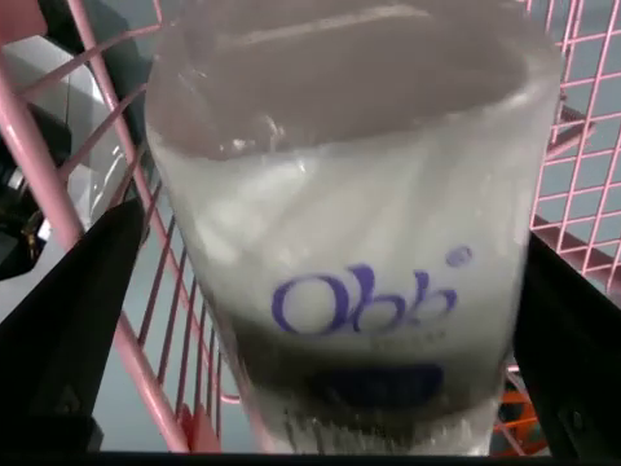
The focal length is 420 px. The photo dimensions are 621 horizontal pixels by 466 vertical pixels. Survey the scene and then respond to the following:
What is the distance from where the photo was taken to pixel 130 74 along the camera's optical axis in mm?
716

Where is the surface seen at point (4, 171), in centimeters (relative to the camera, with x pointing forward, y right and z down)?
(60.1, -46.4, -9.3)

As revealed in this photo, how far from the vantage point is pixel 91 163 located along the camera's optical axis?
1.959 ft

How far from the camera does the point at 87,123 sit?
55.5 centimetres

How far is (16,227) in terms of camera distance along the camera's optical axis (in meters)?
0.759

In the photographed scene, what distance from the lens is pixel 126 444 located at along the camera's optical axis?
1306 mm

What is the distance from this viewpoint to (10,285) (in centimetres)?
68.1

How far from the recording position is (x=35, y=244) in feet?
2.396

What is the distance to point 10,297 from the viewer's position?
0.690m

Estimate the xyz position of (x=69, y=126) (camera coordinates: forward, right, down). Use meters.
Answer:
(0.552, -0.331, -0.146)

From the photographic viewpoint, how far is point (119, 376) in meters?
1.099
